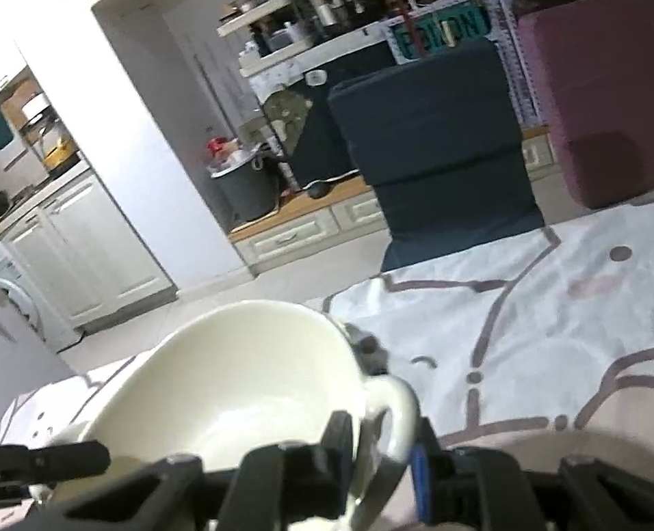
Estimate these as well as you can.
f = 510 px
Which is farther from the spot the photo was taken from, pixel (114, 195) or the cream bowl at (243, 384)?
pixel (114, 195)
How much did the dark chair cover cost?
Can't tell from the photo
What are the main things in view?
A handled bowl, tablecloth, covered chairs, cabinets, a bin and gripper parts
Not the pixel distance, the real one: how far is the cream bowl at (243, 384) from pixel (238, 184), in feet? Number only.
6.9
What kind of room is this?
A home kitchen or dining area
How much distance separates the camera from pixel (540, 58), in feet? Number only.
4.9
